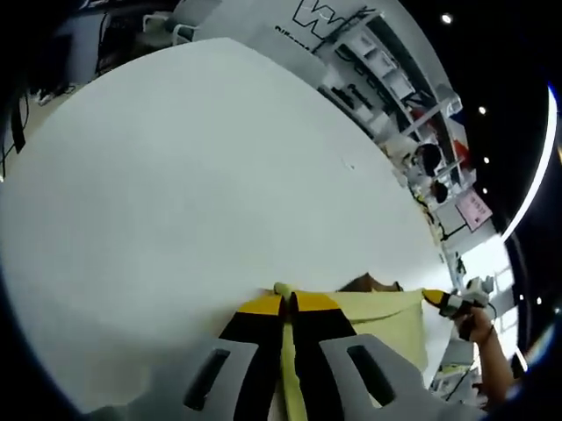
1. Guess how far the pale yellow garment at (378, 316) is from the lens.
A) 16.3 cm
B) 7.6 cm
A)
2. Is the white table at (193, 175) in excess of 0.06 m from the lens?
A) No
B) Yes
B)
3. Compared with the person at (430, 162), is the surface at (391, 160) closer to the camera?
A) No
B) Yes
A)
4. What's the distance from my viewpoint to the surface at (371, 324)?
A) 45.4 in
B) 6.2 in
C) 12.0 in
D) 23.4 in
B)
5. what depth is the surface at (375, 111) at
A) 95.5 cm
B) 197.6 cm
B)
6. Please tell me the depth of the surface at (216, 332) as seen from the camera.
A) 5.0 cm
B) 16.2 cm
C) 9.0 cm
C)
